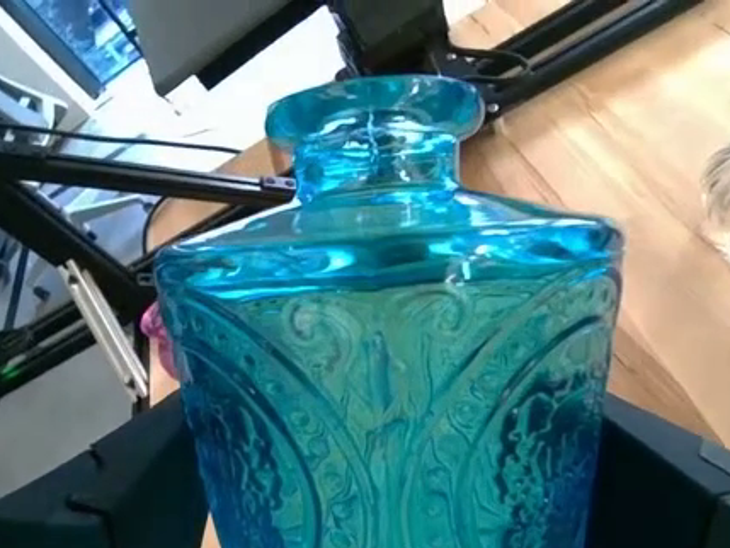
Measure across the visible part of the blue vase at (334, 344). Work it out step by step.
Real size ~ 5.5 cm
Opposite edges: (176, 344), (610, 344)
Size in the image = 610 - 176 = 434 px
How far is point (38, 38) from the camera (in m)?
3.113
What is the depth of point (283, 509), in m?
0.070
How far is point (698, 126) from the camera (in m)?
0.417
